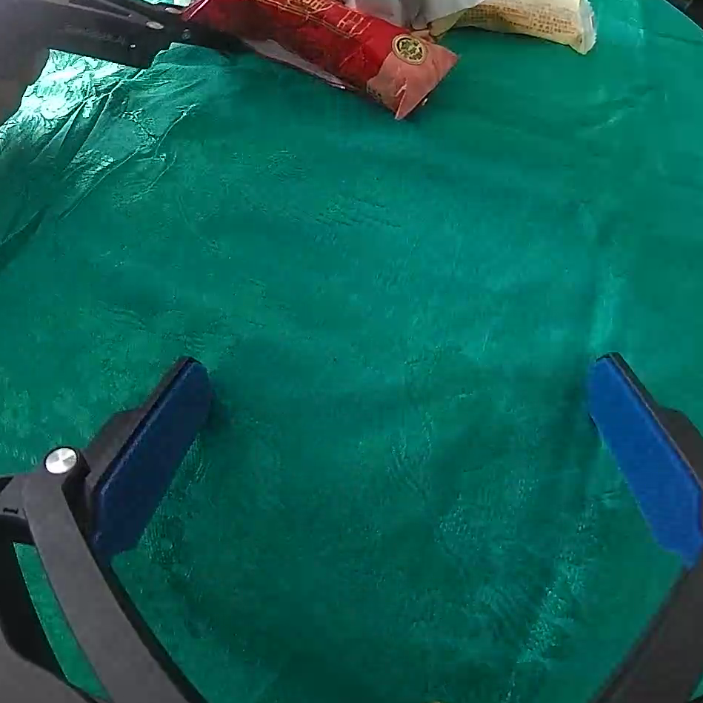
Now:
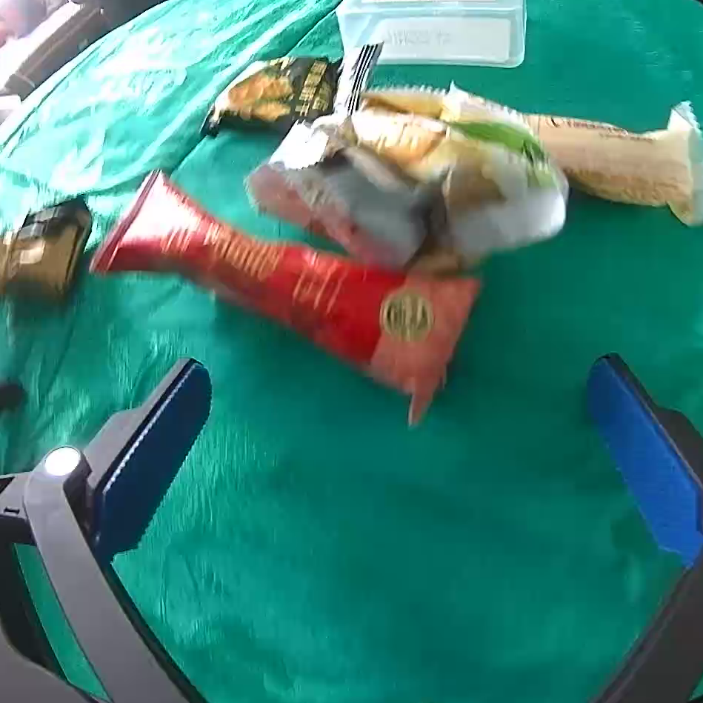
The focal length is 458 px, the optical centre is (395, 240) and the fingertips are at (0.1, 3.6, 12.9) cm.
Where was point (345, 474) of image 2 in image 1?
[348, 157]
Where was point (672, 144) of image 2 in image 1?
[567, 0]
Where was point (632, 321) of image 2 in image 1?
[545, 87]
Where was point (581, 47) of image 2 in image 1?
out of view
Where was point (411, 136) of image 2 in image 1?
out of view
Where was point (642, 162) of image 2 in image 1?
[545, 6]
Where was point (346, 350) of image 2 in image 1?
[362, 66]
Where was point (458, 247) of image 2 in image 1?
[434, 15]
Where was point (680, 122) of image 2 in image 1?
out of view
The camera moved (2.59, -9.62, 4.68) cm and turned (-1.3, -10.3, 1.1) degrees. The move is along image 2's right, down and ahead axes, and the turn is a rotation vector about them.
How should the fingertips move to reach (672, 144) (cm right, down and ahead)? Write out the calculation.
In image 1: (567, 0)
Lens distortion: too large to triangulate
Depth by eye ~ 12.9 cm
Right of the camera ~ 9.2 cm
Down from the camera ~ -3.2 cm
From the fingertips = (right, down, depth) - fingertips = (9.2, -3.2, 12.9) - (0.1, 3.6, 12.9) = (9.1, -6.8, 0.0) cm
If I closed now, would that point be between the fingertips? no
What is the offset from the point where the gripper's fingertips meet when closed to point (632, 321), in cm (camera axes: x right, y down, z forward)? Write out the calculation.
In image 1: (545, 87)
Lens distortion: too large to triangulate
Depth by eye ~ 12.1 cm
Right of the camera ~ 7.0 cm
Down from the camera ~ 2.4 cm
From the fingertips = (right, down, depth) - fingertips = (7.0, 2.4, 12.1) - (0.1, 3.6, 12.9) = (6.9, -1.2, -0.8) cm
If I closed now, would that point be between the fingertips? no
